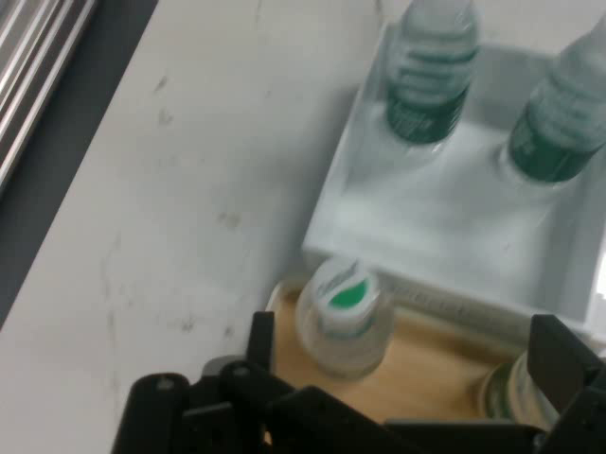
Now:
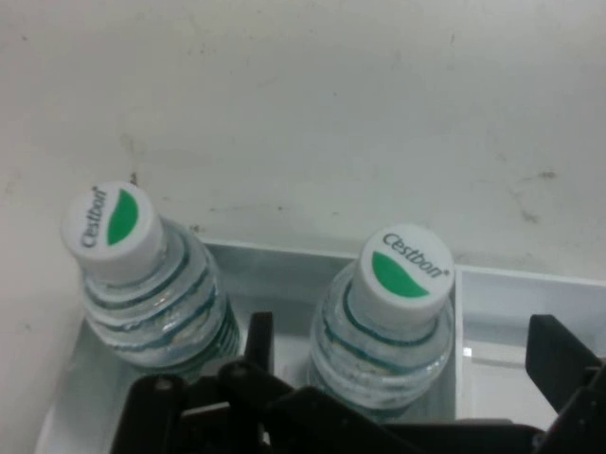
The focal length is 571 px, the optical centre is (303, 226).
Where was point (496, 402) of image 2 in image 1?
out of view
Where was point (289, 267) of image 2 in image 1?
[498, 66]
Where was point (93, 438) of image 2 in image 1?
[346, 164]
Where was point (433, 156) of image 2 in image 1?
out of view
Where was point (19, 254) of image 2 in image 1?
[286, 48]
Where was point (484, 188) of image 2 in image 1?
out of view
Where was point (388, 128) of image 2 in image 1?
out of view
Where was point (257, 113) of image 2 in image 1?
out of view
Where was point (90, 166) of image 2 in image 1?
out of view
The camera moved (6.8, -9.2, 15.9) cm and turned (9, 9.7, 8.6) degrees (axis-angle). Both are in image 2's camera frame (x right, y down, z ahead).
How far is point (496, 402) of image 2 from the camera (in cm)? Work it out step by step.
In image 1: out of view, so can't triangulate
Depth by eye: about 35.1 cm
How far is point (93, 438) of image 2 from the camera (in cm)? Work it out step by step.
In image 1: (346, 164)
Lens distortion: small
Corrected for the turn = (346, 164) rotated by (-9, -9.7, -8.6) degrees = (246, 255)
Disparity in y = 255 - 438 = -183 px
Pixels from centre = 255 - 226 = 29 px
Depth = (focal length * move down - pixels from centre * move ahead) / disparity = (571 * (-9.2) - 29 * 15.9) / (-183) = (-5253.2 - 461.1) / (-183) = -5714.3 / (-183) = 31.2 cm
